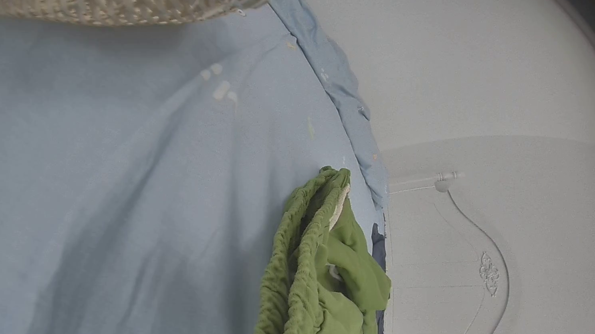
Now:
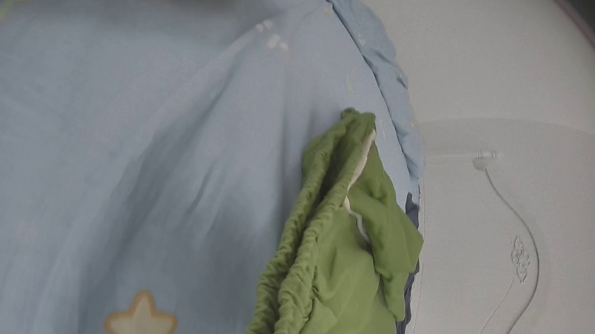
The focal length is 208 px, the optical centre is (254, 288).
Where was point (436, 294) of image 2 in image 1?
[409, 318]
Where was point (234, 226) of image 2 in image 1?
[178, 329]
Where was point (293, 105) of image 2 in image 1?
[248, 164]
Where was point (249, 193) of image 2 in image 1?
[194, 286]
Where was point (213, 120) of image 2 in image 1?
[146, 205]
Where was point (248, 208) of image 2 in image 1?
[193, 303]
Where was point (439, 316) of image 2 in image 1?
out of view
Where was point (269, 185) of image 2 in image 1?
[218, 269]
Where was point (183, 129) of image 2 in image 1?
[108, 227]
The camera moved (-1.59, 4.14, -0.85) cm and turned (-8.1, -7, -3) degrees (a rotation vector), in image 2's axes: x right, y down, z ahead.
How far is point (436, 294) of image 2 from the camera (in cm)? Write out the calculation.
Same point in image 1: (409, 318)
Lens distortion: too large to triangulate
Depth by eye ≈ 77.9 cm
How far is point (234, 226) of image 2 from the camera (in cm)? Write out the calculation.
Same point in image 1: (178, 329)
Lens distortion: small
Corrected for the turn = (178, 329) rotated by (8.1, 7, 3) degrees = (206, 295)
Shift in y = 295 − 226 = 69 px
Pixels from centre = 295 − 288 = 7 px
Depth = (focal length × move down − pixels from centre × move ahead) / shift = (208 × 4.14 − 7 × (-0.85)) / 69 = (861.12 − (-5.95)) / 69 = 867.07 / 69 = 12.6 cm
